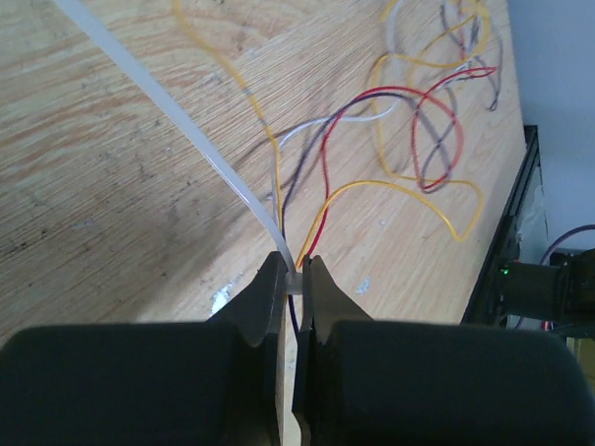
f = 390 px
Operator: Which is the far one, point column 560, row 112 or point column 563, row 413? Reply in plain English.
Robot: Point column 560, row 112 is farther.
Operator: How far does point column 259, row 365 lie from the point of view of this shot? Reply in plain English.
Robot: Roughly 46 mm.
Operator: Calculate the distance from point column 563, row 413 to point column 562, row 290. Reply in plain English.
Robot: 464 mm or so.
Operator: Please tell me the depth of point column 562, row 290 as seen from the camera. Reply in plain English.
Robot: Approximately 408 mm.
Operator: Which is farther from the spot the photo was taken from, point column 48, row 301 or point column 495, row 40? Reply in plain English.
Robot: Point column 495, row 40 is further away.
Operator: Would you say point column 304, row 286 sits under 200 mm away from the camera? Reply YES or NO.
Robot: YES
Operator: Distance between point column 560, row 112 and point column 304, row 286 please
Reply in plain English.
Robot: I'd say 668 mm.
